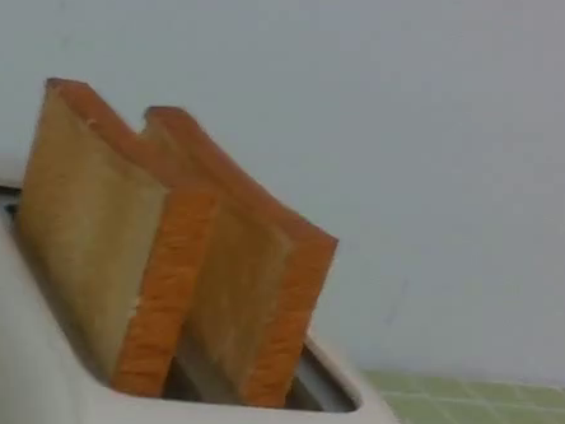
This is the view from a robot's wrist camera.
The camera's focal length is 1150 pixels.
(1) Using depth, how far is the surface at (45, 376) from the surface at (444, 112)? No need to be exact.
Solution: Around 50 cm.
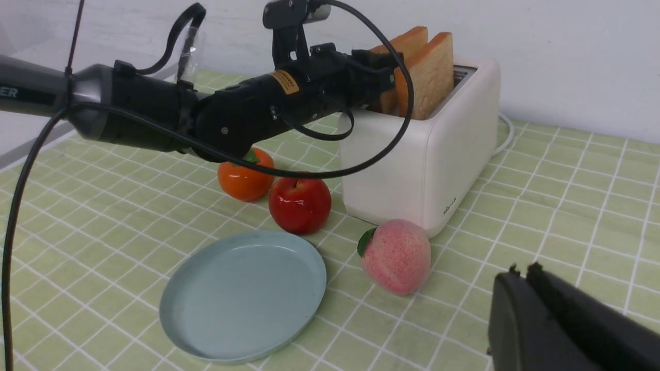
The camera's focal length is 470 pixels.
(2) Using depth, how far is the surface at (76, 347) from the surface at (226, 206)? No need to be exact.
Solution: Around 26 cm.
